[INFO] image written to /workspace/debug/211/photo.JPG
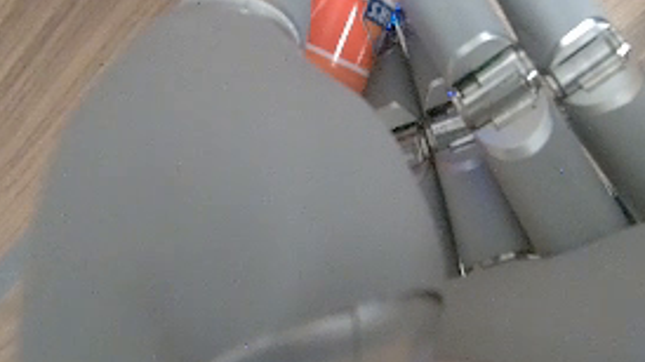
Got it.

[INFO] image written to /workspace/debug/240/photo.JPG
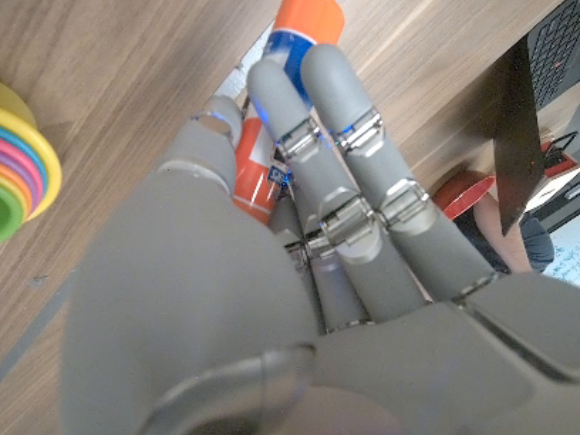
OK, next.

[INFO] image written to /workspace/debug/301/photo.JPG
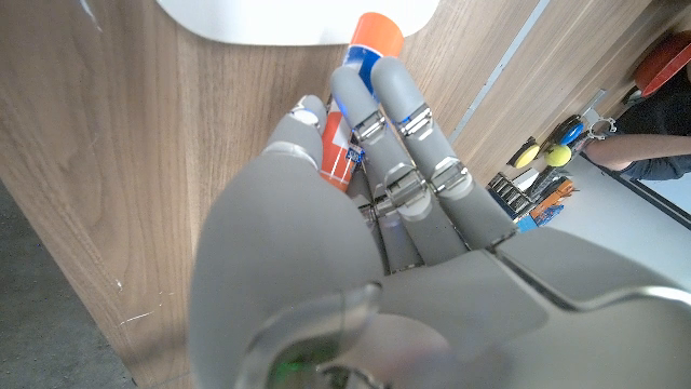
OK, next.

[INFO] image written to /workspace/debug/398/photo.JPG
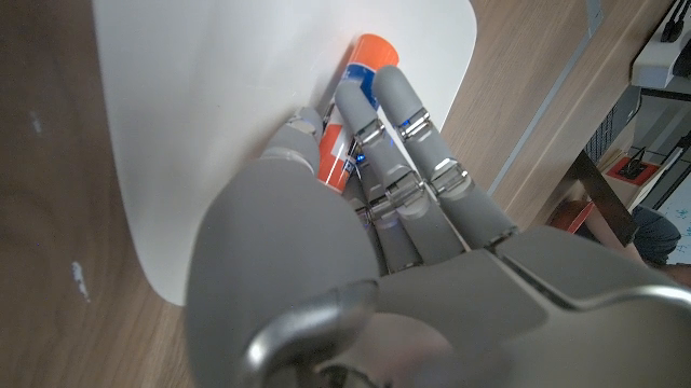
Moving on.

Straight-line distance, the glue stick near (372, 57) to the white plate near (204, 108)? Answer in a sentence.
Between the glue stick near (372, 57) and the white plate near (204, 108), the distance is 3.5 inches.
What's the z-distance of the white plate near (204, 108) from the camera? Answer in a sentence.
In camera coordinates, the white plate near (204, 108) has a depth of 4.8 inches.
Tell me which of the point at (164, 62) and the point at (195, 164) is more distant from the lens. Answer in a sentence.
As for the point at (164, 62) and the point at (195, 164), the farther away is the point at (195, 164).
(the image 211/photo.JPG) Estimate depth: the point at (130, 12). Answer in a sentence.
The point at (130, 12) has a depth from the camera of 8.1 inches.
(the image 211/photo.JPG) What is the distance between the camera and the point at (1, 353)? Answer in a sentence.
The point at (1, 353) is at a depth of 14.4 inches.
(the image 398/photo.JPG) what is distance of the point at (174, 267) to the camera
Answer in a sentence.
The estimated depth of the point at (174, 267) from the camera is 5.4 inches.
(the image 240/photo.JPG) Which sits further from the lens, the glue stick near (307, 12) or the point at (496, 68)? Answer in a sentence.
Of the two, the point at (496, 68) and the glue stick near (307, 12), the farther is the point at (496, 68).
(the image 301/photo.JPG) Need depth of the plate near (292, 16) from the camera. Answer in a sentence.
The camera is separated from the plate near (292, 16) by 6.4 inches.
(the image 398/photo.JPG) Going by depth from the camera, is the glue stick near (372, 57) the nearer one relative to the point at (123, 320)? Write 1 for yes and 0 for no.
1
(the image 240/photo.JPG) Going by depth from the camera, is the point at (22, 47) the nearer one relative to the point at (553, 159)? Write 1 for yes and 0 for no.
1
